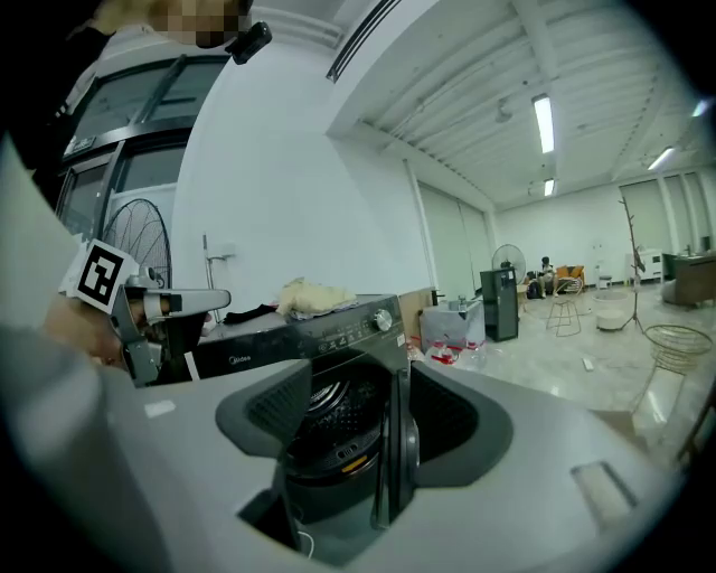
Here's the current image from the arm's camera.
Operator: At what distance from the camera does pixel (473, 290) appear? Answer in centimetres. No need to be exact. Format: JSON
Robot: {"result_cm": 289}
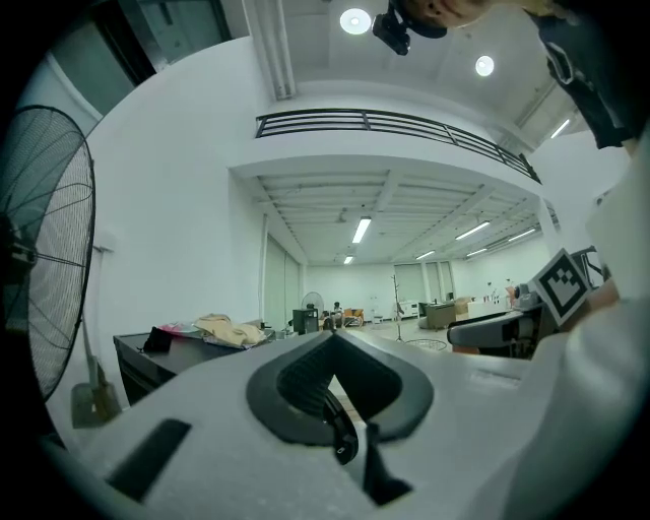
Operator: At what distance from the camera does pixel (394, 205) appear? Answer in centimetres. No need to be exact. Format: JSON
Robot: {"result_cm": 255}
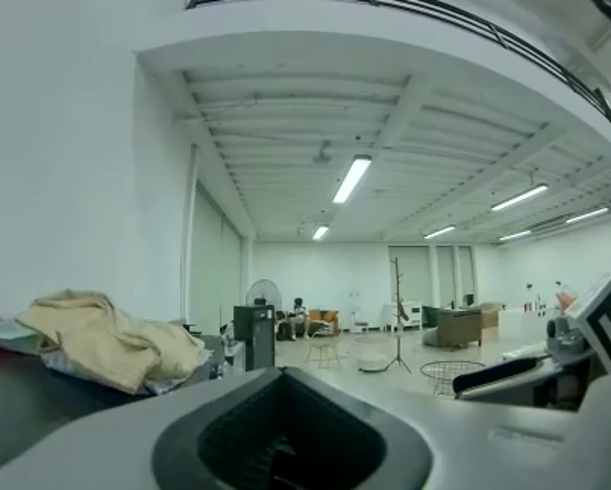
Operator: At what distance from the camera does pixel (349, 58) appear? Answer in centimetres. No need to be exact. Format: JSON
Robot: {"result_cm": 124}
